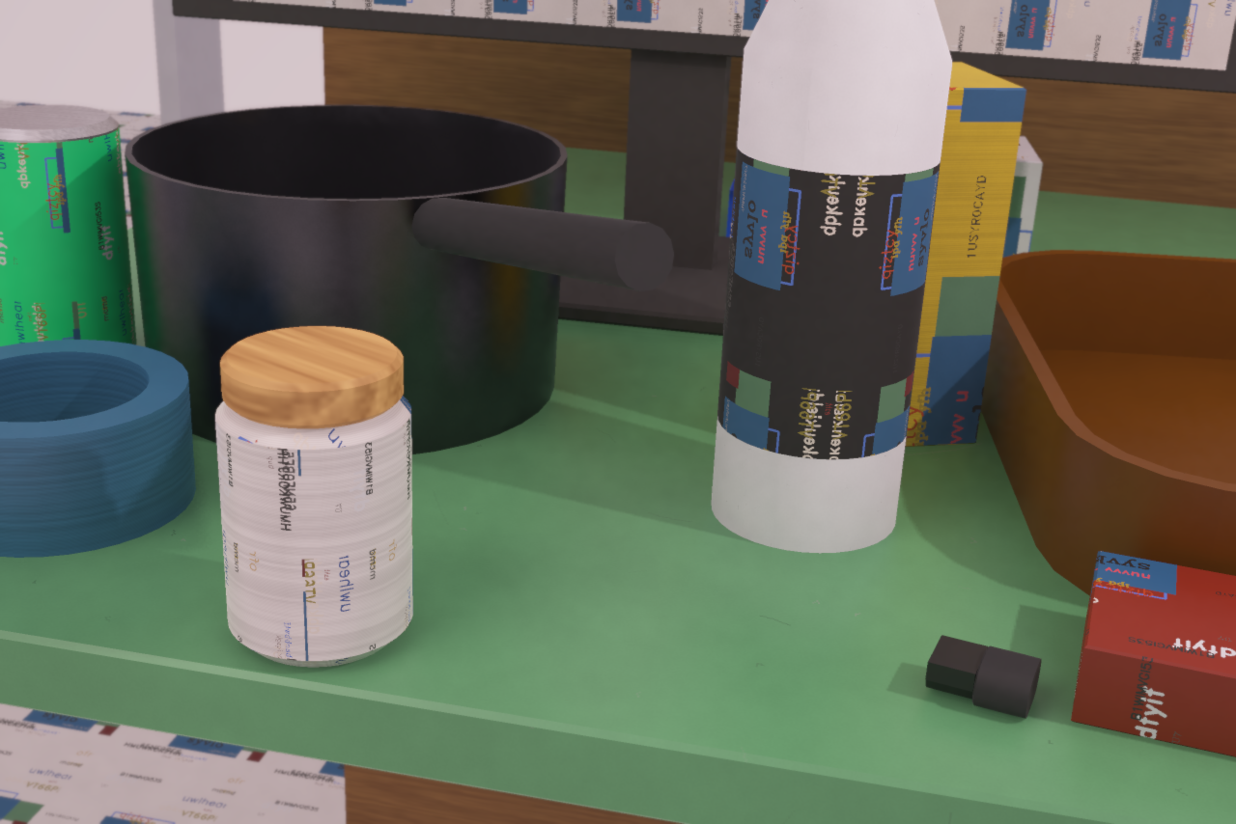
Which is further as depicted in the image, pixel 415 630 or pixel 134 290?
pixel 134 290

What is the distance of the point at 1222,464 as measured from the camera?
2.255ft

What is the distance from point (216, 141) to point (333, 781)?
134.5cm

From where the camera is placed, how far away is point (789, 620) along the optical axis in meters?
0.546

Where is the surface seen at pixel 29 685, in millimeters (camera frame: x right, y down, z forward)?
(-201, 93, 520)

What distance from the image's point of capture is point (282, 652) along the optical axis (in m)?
0.496

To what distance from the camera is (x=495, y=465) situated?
2.165 feet

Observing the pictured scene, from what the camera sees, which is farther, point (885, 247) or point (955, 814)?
point (885, 247)

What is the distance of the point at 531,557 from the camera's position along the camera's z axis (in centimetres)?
58.2

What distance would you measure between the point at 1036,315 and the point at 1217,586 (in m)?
0.311

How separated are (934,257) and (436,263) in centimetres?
21.5

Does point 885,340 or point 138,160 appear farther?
point 138,160

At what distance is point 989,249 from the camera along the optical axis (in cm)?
66.8

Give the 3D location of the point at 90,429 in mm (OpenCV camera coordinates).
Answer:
(-193, 7, 557)

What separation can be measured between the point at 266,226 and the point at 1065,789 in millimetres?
372

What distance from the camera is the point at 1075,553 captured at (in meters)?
0.578

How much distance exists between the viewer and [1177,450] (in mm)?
701
